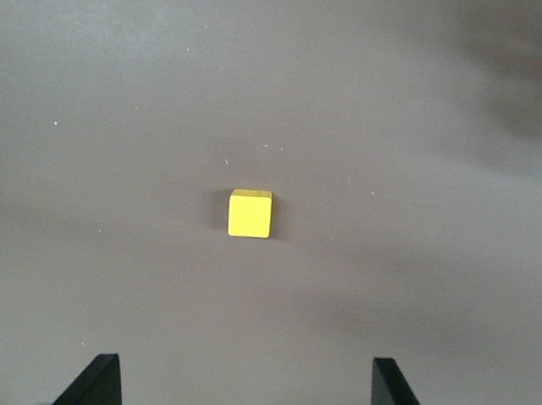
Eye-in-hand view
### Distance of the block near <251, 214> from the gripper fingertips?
35.7 cm

